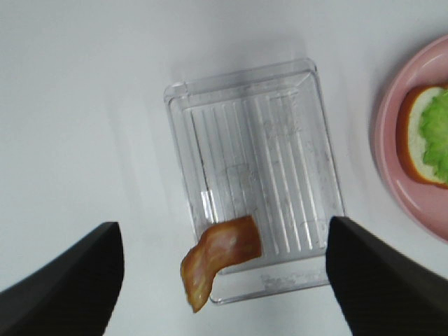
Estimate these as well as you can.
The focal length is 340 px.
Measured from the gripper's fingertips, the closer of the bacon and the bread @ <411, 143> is the bacon.
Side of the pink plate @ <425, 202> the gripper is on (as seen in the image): left
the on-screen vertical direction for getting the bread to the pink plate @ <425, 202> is down
